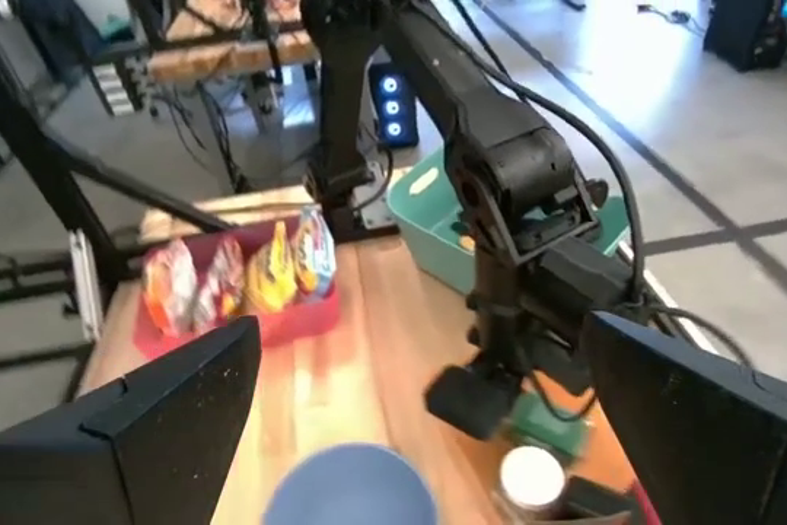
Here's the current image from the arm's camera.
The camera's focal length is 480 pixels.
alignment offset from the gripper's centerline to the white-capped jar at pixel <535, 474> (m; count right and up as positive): +0.103, -0.229
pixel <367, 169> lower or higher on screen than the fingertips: higher
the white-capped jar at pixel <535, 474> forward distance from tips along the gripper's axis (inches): 7.4
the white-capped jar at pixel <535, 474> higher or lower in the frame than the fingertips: lower
